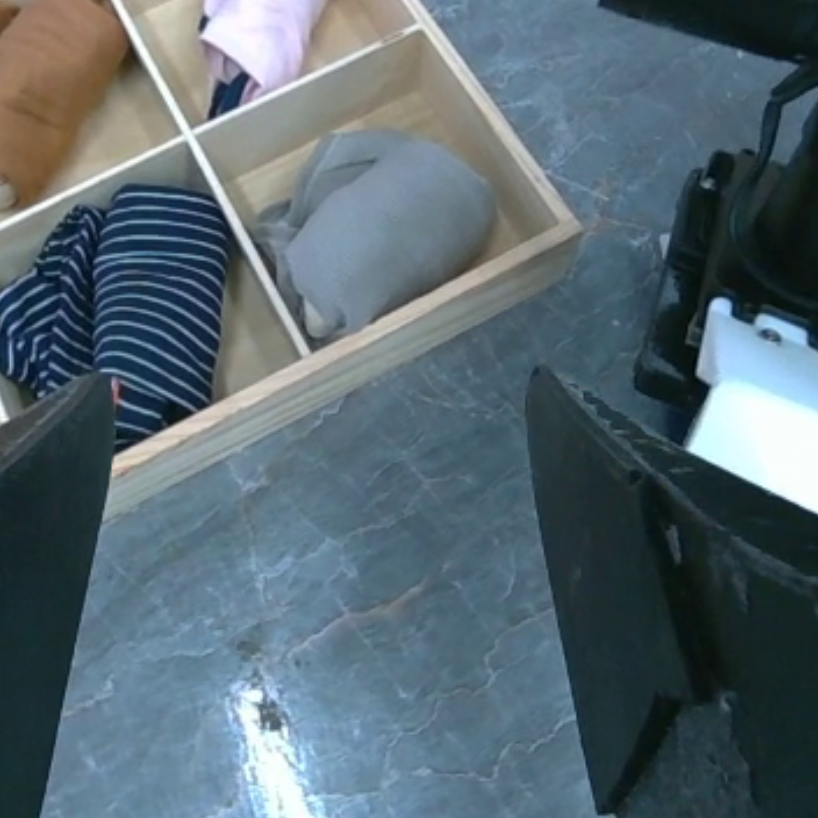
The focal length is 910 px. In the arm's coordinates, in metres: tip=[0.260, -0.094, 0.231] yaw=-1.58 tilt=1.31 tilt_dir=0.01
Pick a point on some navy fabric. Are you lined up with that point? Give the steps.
Navy fabric: at (117, 300)
Where the gripper would land if lowered vertically: (375, 572)
Gap right in the image ≈ -0.091 m
Gap up in the image ≈ 0.091 m
Image right, in the arm's axes = (cos(yaw), sin(yaw)) = (cos(-1.58), sin(-1.58)) = (-0.009, -1.000)
Image up, in the arm's axes = (-sin(yaw), cos(yaw)) = (1.000, -0.009)
Move = gap right · image right + gap up · image up = -0.091 · (-0.009, -1.000) + 0.091 · (1.000, -0.009) = (0.092, 0.090) m
Target = tip + move = (0.260, -0.094) + (0.092, 0.090) = (0.352, -0.004) m
Distance to move = √(0.092² + 0.090²) = 0.129 m
Lined up (within 0.02 m)? 0.129 ≥ 0.02, so no
